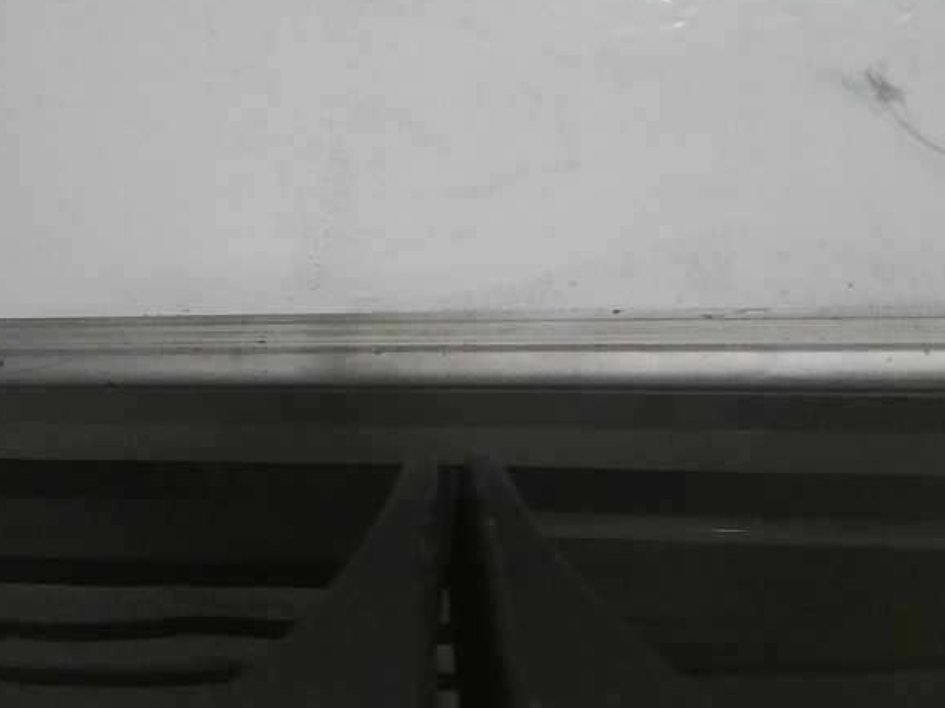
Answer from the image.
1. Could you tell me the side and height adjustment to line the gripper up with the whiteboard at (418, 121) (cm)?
0.7 cm to the left, 3.7 cm up
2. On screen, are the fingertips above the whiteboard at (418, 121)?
no
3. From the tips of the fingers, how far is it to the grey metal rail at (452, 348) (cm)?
9.7 cm
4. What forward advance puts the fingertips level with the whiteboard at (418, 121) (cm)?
12.2 cm
